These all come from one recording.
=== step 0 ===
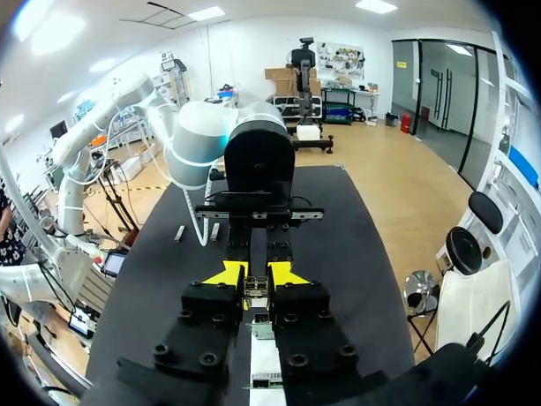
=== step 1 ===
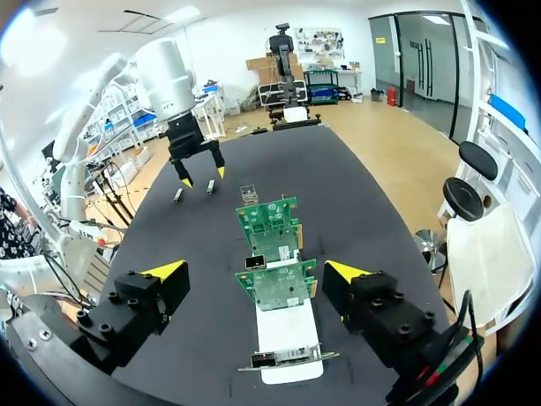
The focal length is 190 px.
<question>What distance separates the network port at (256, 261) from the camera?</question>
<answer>About 13.9 cm</answer>
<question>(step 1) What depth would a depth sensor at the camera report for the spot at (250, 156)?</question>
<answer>About 57.7 cm</answer>
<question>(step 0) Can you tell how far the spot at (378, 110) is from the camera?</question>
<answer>About 334.5 cm</answer>
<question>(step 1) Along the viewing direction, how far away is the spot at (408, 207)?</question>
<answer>About 118.4 cm</answer>
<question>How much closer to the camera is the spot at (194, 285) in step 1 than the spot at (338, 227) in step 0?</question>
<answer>16.5 cm</answer>
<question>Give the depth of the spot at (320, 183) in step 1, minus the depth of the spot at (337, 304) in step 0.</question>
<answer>13.3 cm</answer>
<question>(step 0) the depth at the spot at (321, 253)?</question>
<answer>About 39.5 cm</answer>
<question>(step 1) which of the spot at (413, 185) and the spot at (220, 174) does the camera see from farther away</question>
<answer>The spot at (413, 185)</answer>
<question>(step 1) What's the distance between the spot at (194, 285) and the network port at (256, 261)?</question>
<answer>About 21.1 cm</answer>
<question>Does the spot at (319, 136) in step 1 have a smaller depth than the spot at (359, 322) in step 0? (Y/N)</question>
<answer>N</answer>
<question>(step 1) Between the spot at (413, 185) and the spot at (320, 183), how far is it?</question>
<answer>About 150.5 cm</answer>
